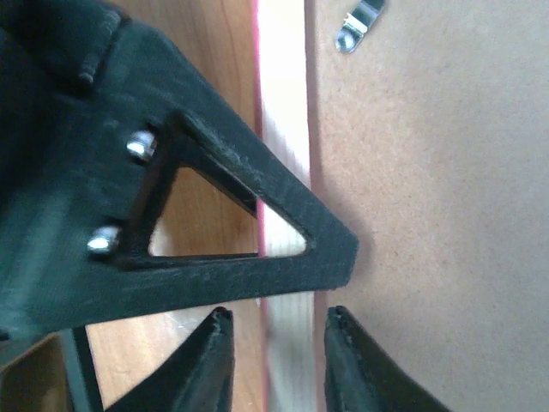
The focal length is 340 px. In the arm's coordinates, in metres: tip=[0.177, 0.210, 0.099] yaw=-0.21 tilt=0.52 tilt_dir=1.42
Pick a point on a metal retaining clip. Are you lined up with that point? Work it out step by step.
Metal retaining clip: pixel (358, 24)
Going straight down, the gripper lands at: (286, 269)
Offset right in the image ≈ 0.041 m
Offset up in the image ≈ 0.130 m
Image right, in the arm's axes = (cos(yaw), sin(yaw)) = (cos(-0.21), sin(-0.21)) = (0.978, -0.208)
Image up, in the arm's axes = (-sin(yaw), cos(yaw)) = (0.208, 0.978)
Move = offset right × image right + offset up × image up = 0.041 × (0.978, -0.208) + 0.130 × (0.208, 0.978) = (0.067, 0.119) m
Goal = tip + move = (0.177, 0.210) + (0.067, 0.119) = (0.244, 0.329) m
Length of the move = √(0.067² + 0.119²) = 0.137 m
Lined up (within 0.02 m)? 0.137 ≥ 0.02, so no
